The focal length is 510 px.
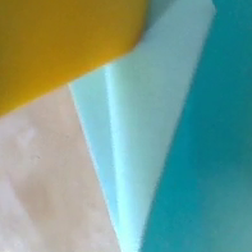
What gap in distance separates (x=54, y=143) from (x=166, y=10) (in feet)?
0.263

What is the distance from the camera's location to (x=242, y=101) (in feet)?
0.356

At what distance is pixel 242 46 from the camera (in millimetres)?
106

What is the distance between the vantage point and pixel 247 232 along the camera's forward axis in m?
0.114

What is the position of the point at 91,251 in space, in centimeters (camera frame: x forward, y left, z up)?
(16.6, 1.1, -4.0)

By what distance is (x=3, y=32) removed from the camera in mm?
76

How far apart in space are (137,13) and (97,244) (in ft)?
0.296

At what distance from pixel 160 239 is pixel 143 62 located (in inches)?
1.86

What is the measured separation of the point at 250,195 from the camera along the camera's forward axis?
0.112 m

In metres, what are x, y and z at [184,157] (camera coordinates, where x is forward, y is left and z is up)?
(0.123, -0.014, -0.008)

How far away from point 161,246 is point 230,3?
6.3cm

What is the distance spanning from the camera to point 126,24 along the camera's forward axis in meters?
0.094

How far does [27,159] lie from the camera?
0.189 m

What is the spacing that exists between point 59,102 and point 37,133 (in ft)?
0.065

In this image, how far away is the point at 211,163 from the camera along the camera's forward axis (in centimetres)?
11.8

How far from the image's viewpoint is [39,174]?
184 mm

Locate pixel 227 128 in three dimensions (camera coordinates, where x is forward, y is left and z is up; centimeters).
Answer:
(11.3, -2.3, 0.0)
